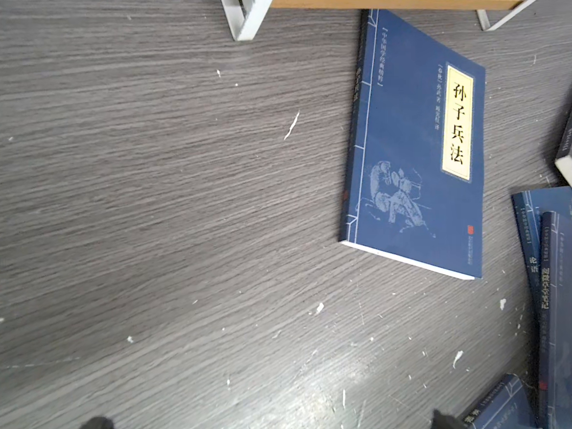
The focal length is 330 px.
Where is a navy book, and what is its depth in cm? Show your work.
Pixel: (412, 198)
Edges: (409, 263), (430, 37)
Size in the image = √((430 − 409)² + (263 − 37)²) = 227 px
Actual size ≈ 18.7 cm
Distance from the camera = focal length × actual size / size in the image = 330 × 18.7 / 227 = 27.2 cm
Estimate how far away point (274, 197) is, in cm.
21.2
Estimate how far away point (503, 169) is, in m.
0.322
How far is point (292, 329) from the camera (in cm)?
20.6
